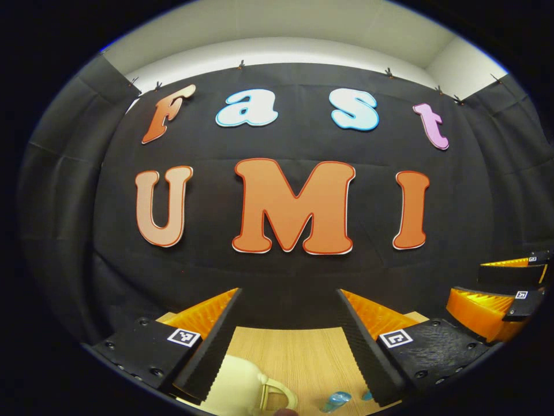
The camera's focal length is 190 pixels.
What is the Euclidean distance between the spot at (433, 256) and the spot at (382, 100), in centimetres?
I get 80.9 cm.
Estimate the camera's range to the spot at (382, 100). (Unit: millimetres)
Depth: 606 mm.
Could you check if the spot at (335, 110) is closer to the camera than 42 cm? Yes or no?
No.
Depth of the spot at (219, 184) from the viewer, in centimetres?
Its depth is about 62.3 cm.
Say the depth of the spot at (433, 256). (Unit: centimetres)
It's about 52.2 cm away.
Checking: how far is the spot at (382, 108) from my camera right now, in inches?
23.7 in, roughly.
